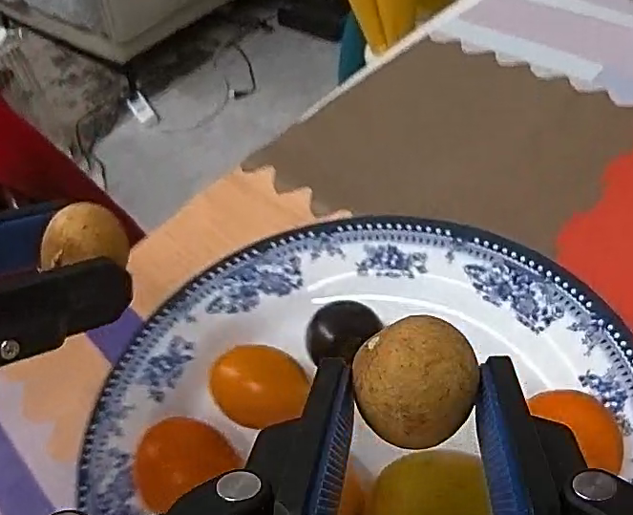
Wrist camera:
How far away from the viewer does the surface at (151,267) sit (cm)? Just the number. 28.3
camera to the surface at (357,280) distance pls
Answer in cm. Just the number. 24.8
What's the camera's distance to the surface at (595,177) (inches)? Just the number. 10.7
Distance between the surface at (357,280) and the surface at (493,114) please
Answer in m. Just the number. 0.141
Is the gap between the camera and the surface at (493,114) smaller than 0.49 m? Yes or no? yes
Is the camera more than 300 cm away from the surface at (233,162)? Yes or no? no
